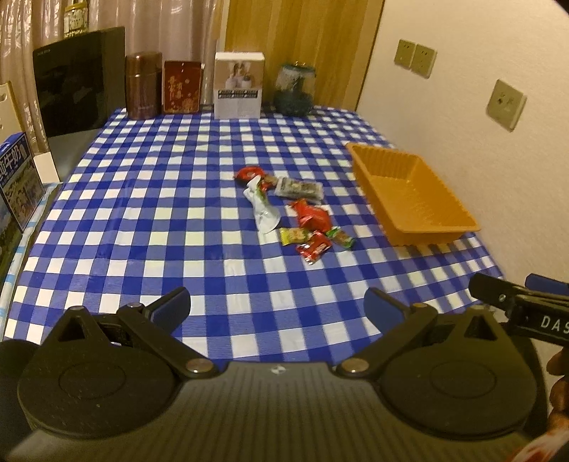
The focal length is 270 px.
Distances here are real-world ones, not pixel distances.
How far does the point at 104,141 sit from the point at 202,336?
0.558 meters

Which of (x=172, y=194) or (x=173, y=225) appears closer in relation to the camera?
(x=173, y=225)

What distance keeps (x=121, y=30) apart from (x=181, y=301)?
1.179 meters

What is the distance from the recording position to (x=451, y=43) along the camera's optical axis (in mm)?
444

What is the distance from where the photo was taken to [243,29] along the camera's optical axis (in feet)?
2.107

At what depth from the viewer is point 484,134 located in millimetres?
429

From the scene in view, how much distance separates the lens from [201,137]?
2.007 feet

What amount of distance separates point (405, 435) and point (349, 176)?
56.8 cm

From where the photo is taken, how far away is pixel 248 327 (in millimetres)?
290

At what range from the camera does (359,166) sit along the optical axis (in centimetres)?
51.4

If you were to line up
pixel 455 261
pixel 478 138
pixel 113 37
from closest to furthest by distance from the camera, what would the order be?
1. pixel 455 261
2. pixel 478 138
3. pixel 113 37

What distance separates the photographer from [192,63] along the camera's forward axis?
60.0 cm

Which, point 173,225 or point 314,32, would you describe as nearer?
point 173,225

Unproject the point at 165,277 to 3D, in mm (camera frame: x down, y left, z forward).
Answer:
(69, 145, 321)

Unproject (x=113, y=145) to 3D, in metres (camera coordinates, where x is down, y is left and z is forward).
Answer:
(-0.192, 0.395, 0.541)

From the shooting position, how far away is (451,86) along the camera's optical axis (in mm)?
491

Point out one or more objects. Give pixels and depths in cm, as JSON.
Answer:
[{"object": "jar", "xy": [295, 89], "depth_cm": 71.8}, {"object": "dark flat pack", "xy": [298, 186], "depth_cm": 47.3}, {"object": "white box", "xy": [238, 85], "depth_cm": 64.8}, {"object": "white wrapper", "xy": [263, 210], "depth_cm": 42.5}, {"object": "red packet", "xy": [311, 216], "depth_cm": 40.5}]

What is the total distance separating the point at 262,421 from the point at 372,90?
98.6 centimetres
